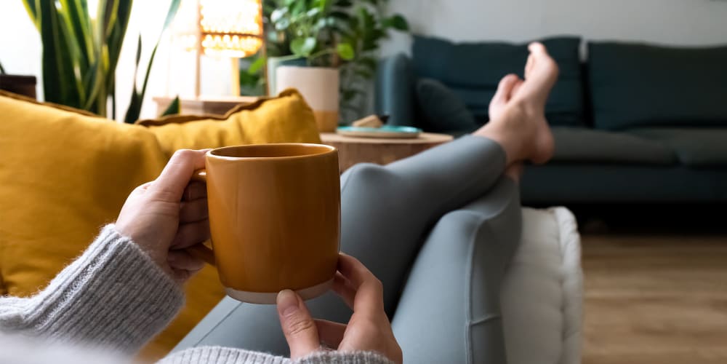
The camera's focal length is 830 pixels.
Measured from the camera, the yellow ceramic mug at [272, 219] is 23.0 inches away.
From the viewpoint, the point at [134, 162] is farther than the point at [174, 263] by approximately 7.0 inches.
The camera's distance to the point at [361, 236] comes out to 34.5 inches.
